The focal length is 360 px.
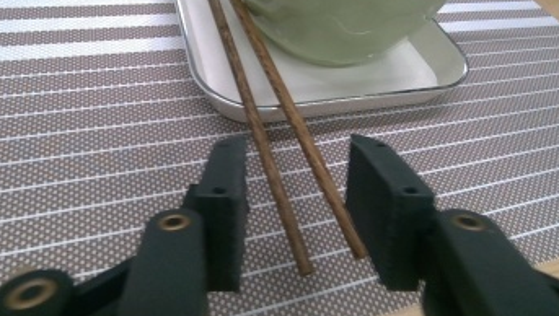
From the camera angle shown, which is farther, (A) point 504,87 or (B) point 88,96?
(A) point 504,87

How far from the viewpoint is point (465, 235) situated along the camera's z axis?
2.70 inches

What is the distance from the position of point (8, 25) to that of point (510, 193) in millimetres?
269

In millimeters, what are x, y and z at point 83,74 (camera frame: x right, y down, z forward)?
(-96, -41, 167)

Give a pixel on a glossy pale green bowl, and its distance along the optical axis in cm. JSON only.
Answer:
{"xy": [347, 5], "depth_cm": 14.5}

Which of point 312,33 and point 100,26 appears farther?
point 100,26

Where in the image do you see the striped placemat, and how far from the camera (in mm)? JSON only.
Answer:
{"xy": [38, 96], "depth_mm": 155}

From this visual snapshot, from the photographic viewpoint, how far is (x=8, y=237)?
4.71 inches

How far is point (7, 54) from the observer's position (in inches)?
6.53

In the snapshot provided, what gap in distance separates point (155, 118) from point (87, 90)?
0.121 ft

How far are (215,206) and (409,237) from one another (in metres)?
0.042

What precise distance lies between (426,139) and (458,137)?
0.064 ft

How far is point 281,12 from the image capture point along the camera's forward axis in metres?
0.162

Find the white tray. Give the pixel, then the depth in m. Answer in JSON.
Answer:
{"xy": [439, 59], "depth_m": 0.210}

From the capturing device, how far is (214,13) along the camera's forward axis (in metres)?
0.195

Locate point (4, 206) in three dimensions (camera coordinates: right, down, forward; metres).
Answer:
(-0.102, 0.018, 0.125)

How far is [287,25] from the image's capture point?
0.168m

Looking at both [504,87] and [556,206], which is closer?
[556,206]

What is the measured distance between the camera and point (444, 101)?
0.669 feet

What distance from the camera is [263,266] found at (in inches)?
5.16
